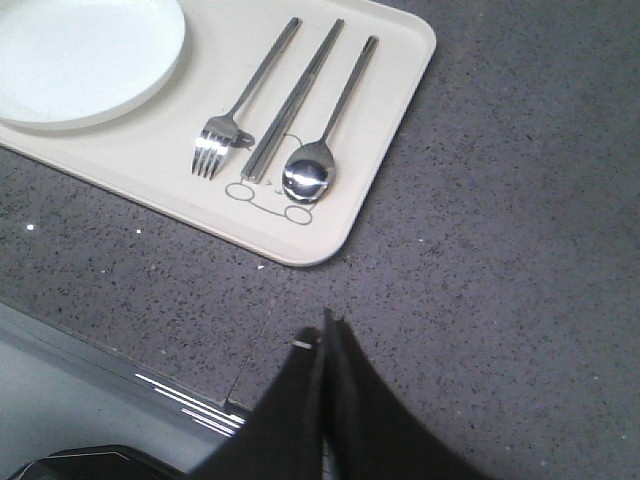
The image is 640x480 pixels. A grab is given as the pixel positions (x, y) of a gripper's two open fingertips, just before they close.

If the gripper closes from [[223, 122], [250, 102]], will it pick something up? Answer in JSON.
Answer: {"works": false, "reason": "too_narrow"}

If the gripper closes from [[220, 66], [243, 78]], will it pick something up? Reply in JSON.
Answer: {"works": false, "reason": "misses"}

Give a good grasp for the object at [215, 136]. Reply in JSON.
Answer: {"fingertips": [[220, 105], [253, 118]]}

